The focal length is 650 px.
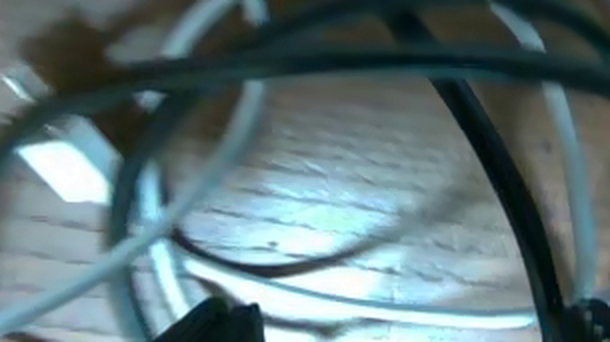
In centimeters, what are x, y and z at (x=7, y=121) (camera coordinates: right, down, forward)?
(-5.3, -0.9, 12.5)

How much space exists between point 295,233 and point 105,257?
0.036 m

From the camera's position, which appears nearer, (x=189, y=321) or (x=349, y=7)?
(x=189, y=321)

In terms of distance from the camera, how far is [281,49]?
0.117 meters

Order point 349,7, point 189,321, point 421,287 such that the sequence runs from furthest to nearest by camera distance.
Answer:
point 421,287, point 349,7, point 189,321

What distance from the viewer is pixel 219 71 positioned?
0.117 meters

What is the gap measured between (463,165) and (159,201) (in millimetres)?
59

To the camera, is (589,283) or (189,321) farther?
(589,283)

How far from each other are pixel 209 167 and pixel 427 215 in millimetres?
43

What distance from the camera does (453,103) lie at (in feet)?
0.394

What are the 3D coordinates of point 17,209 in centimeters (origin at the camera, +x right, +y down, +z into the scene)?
(-5.2, 0.7, 13.0)

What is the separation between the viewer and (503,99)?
0.122m

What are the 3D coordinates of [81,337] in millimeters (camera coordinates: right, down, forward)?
(-43, 32, 139)

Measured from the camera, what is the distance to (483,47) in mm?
116

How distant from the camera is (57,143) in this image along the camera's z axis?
126mm

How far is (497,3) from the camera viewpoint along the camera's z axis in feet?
0.370

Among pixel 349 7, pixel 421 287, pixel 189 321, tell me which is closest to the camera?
pixel 189 321

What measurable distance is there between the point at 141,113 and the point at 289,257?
39mm

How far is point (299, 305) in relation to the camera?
136 mm

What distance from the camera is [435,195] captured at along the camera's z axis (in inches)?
5.05

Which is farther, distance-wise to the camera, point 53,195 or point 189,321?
point 53,195

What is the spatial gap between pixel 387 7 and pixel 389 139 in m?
0.026

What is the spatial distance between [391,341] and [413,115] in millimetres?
49
